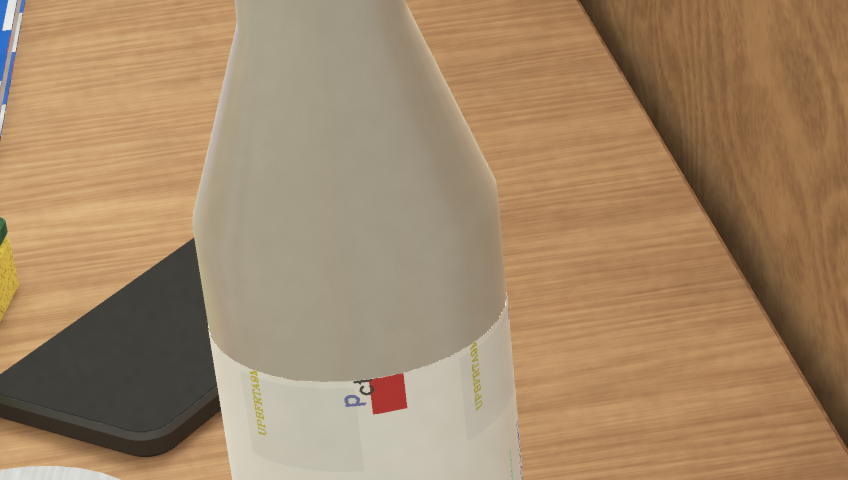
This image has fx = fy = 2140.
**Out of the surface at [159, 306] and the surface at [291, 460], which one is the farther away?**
surface at [159, 306]

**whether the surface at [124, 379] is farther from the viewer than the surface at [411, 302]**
Yes

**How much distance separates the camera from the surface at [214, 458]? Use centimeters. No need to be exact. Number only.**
60

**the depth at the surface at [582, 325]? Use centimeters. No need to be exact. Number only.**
65

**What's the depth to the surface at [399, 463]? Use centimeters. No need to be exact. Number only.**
41

